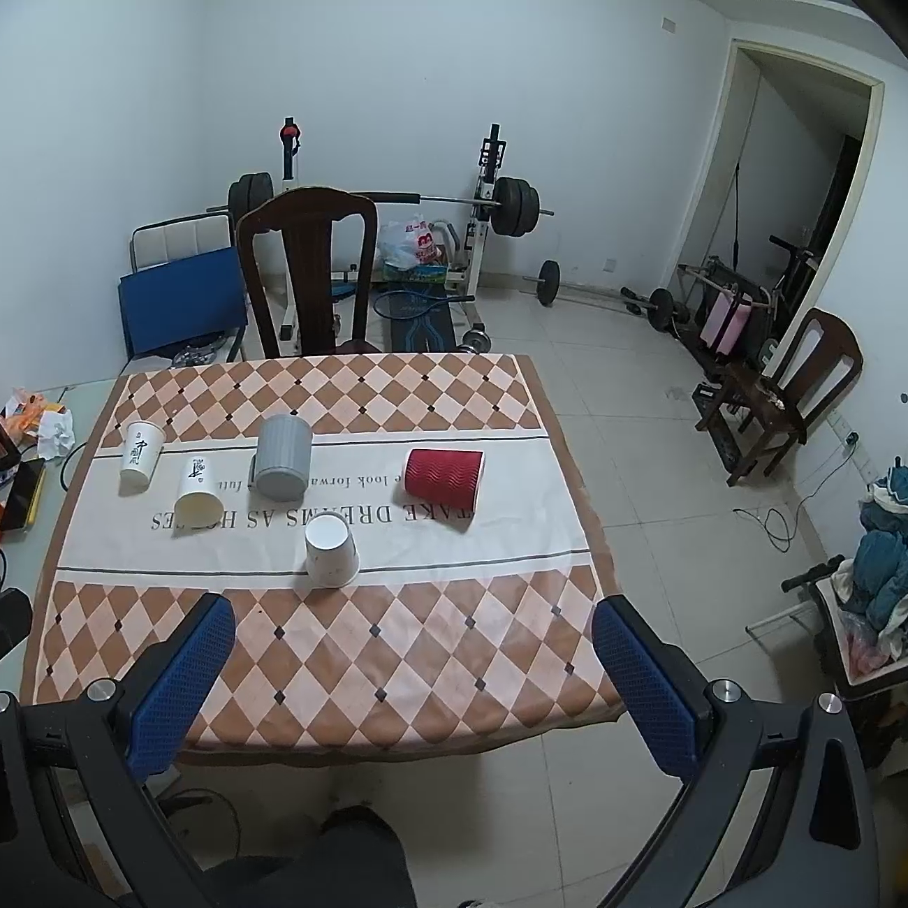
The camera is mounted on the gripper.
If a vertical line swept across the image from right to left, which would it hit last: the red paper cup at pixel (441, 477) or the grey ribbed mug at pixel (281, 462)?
the grey ribbed mug
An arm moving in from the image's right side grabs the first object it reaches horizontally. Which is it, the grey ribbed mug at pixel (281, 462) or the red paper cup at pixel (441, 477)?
the red paper cup
